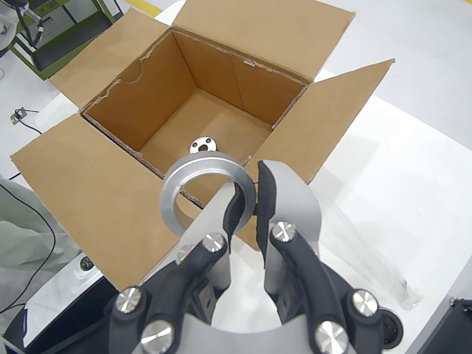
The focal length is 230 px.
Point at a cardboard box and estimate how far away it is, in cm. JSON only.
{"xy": [230, 74], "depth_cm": 42.7}
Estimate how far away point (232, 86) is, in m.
0.46
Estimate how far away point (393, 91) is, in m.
1.19
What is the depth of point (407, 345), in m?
0.32
